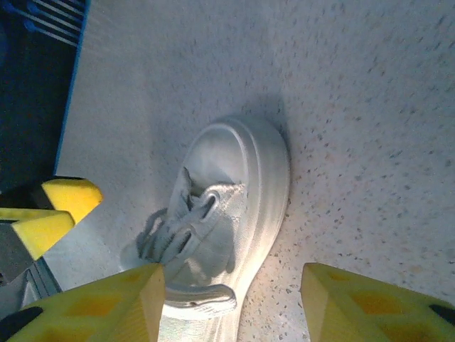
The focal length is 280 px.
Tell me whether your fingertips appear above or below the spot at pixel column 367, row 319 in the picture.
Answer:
above
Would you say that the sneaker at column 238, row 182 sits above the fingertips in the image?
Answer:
yes
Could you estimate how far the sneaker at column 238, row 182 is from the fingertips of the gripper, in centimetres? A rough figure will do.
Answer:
10
